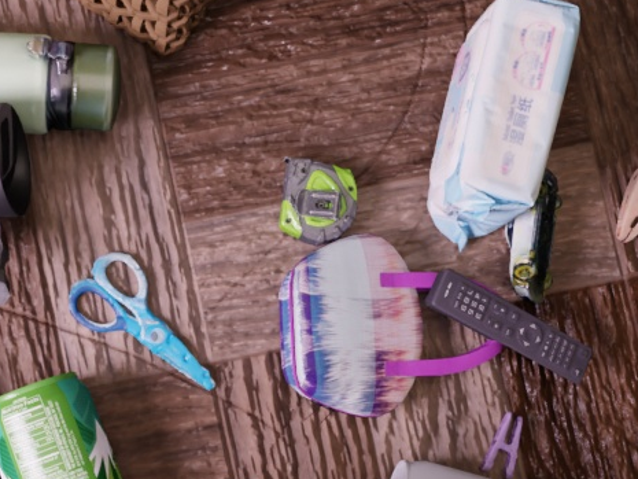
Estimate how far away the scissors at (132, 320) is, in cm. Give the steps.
Opposite edges: (116, 251), (206, 390)
Physical size across the view ~ 12.8 cm
Size in the image = sqrt((206 - 116)**2 + (390 - 251)**2) = 166 px
Focal length ~ 1260 px
Distance = focal length * physical size / size in the image = 1260 * 12.8 / 166 = 97.2 cm
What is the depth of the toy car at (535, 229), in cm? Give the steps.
Opposite edges: (550, 170), (529, 302)
Physical size across the view ~ 10.2 cm
Size in the image = sqrt((550 - 529)**2 + (302 - 170)**2) = 134 px
Distance = focal length * physical size / size in the image = 1260 * 10.2 / 134 = 95.9 cm
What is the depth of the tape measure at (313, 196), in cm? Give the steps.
Opposite edges: (317, 161), (317, 245)
Physical size across the view ~ 6.5 cm
Size in the image = 245 - 161 = 84 px
Distance = focal length * physical size / size in the image = 1260 * 6.5 / 84 = 97.5 cm
